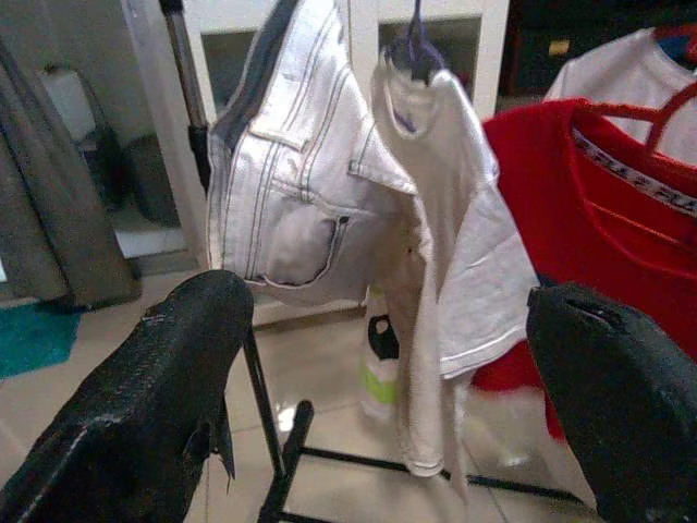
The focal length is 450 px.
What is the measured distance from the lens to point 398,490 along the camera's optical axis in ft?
2.86

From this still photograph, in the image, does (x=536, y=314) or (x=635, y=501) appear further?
(x=536, y=314)

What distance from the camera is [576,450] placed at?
0.271 ft

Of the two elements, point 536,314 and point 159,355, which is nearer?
point 159,355

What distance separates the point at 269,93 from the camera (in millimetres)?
368

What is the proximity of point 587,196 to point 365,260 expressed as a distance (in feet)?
0.62

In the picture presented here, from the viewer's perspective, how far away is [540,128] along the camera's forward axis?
13.14 inches

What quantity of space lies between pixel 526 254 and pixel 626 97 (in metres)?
0.21

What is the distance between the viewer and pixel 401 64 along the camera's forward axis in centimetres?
42.8

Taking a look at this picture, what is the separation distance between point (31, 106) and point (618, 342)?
52.04 inches

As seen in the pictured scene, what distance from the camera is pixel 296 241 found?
0.38 m

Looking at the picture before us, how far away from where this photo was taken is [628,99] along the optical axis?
432 millimetres

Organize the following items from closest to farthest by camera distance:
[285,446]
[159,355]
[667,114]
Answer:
[159,355] < [667,114] < [285,446]

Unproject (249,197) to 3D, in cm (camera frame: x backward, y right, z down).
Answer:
(-36.1, -8.5, -5.0)

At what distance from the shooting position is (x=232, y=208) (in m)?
0.37

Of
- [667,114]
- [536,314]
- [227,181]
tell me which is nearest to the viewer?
[536,314]

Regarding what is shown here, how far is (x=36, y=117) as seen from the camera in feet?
3.47

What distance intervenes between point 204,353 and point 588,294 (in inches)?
2.86

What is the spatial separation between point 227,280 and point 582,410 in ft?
0.24

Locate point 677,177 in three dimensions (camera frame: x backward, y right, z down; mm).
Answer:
(-296, 216, -55)

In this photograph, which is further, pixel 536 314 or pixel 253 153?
pixel 253 153

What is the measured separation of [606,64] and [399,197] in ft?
0.91

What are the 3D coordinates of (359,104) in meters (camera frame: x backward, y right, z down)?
(-0.333, 0.004, -0.117)
